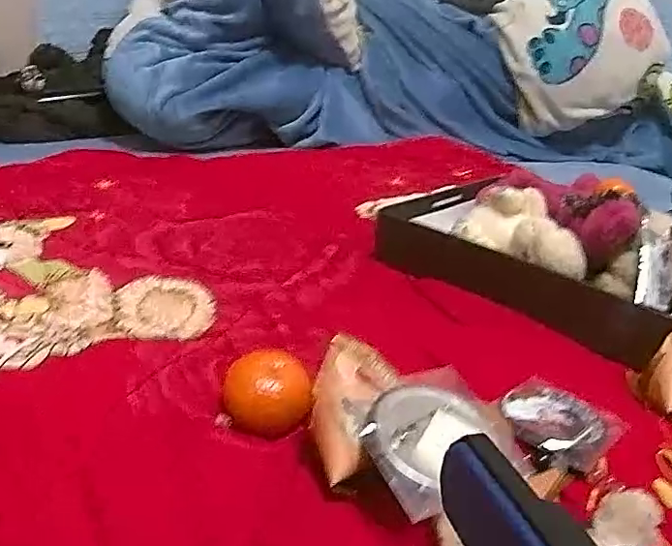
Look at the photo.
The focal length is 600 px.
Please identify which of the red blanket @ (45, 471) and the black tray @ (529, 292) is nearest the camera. the red blanket
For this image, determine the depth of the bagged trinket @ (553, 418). 266 millimeters
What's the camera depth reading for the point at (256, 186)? 628 millimeters
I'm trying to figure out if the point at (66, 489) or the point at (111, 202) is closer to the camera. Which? the point at (66, 489)
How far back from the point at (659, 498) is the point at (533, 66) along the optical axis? 755 millimeters
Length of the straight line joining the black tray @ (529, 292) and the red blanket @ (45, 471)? 306 millimeters
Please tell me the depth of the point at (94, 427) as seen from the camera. 226 millimeters
